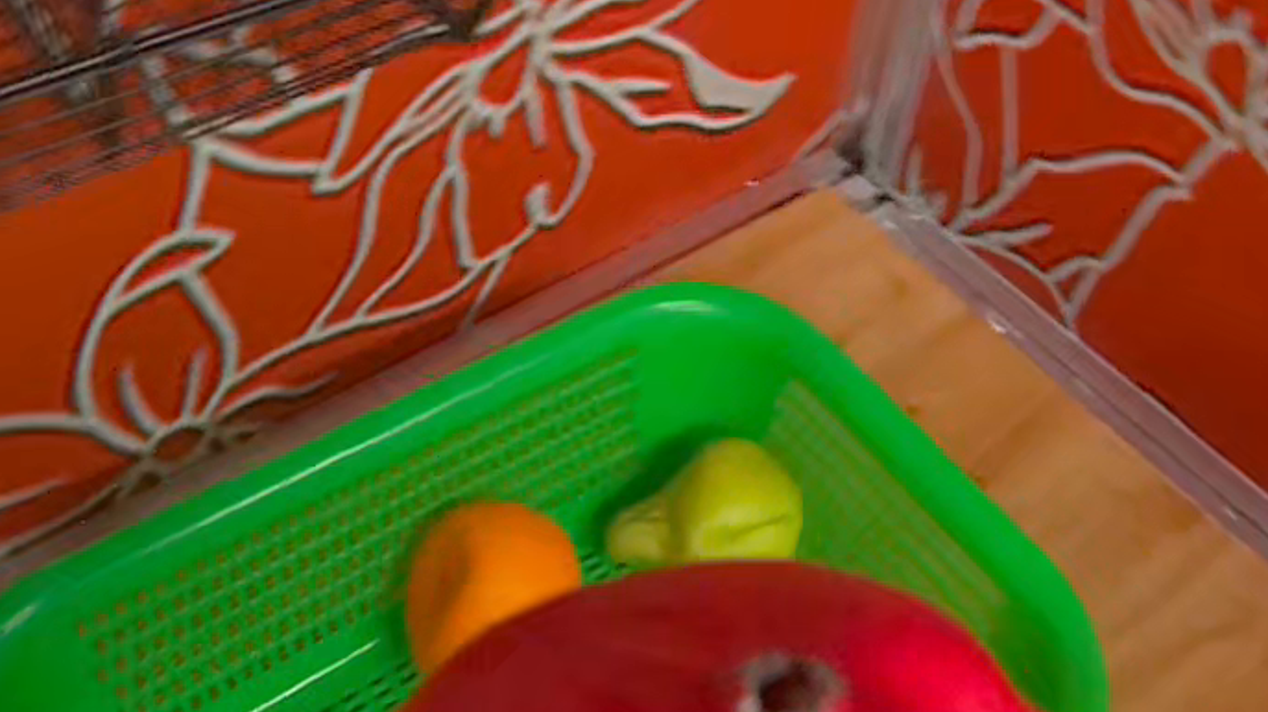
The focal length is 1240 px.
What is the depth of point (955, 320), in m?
0.707
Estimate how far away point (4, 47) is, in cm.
43.1
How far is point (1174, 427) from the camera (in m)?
0.703
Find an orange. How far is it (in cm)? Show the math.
Position in the image: (491, 557)
Opposite edges: (407, 611), (555, 524)
Size in the image = √((555 − 407)² + (611 − 524)²) = 172 px
Actual size ≈ 6.9 cm
Distance from the camera = focal length × actual size / size in the image = 1240 × 6.9 / 172 = 49.7 cm
